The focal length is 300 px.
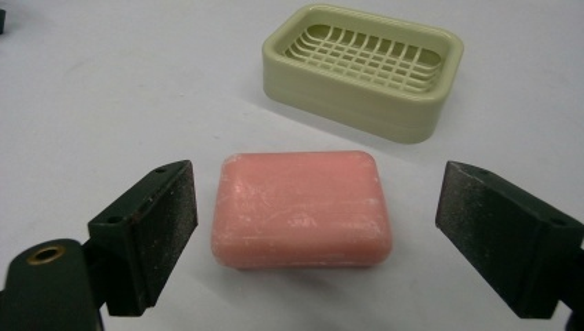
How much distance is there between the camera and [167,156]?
186 millimetres

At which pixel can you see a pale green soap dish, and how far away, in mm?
(361,66), 210 mm

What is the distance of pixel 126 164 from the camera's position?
0.598 ft

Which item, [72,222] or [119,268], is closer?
[119,268]

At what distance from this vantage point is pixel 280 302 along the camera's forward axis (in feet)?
0.43

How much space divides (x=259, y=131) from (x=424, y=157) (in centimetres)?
10.3

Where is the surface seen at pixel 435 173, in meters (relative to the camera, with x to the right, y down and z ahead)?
(0.083, 0.005, 0.172)

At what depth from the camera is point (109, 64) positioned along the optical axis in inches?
9.79

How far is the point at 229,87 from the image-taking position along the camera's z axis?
0.23 metres

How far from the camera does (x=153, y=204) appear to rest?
0.07 meters

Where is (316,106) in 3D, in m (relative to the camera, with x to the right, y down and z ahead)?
(0.016, -0.038, 0.198)

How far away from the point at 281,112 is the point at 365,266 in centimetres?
11.5

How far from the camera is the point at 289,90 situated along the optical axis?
199mm

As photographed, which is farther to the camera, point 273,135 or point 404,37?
point 404,37

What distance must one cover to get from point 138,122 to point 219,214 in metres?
0.12

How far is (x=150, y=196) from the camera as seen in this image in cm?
7.2

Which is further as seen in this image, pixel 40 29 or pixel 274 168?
pixel 40 29

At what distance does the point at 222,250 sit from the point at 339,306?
5.7 cm
